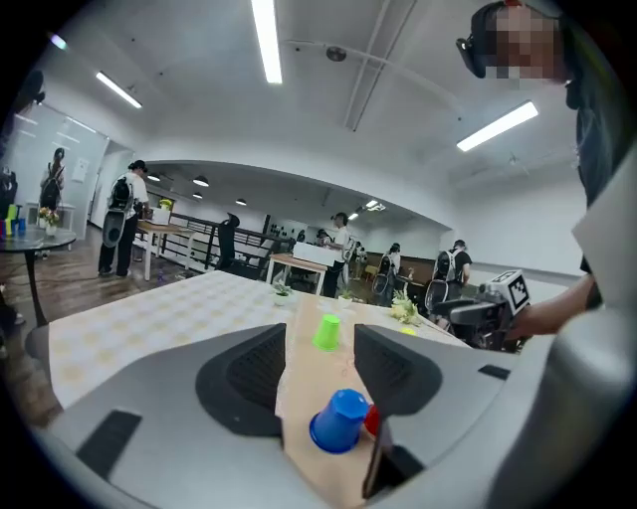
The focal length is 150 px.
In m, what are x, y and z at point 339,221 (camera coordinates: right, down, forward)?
(0.332, -0.580, 2.610)

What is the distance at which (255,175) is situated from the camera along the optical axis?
4.48 m

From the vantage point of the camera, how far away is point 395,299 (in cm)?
71.0

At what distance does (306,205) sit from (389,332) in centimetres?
486.8

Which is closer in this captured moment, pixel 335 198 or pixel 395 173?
pixel 395 173

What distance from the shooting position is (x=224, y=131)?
88.40 inches

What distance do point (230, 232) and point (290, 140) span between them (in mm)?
2005

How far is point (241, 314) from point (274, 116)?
3554 mm

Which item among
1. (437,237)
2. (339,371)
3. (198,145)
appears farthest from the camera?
(437,237)

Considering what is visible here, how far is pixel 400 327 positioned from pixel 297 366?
507 millimetres

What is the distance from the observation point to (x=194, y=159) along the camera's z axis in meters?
2.23

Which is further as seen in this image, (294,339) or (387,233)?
(387,233)

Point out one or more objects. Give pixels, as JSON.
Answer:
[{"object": "blue cup", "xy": [338, 423]}]

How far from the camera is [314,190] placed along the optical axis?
464.9cm

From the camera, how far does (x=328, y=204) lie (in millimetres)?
4717

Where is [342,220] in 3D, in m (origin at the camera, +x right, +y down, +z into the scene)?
(0.386, -0.598, 2.610)

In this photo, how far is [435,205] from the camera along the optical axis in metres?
2.66

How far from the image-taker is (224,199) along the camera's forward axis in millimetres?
4424
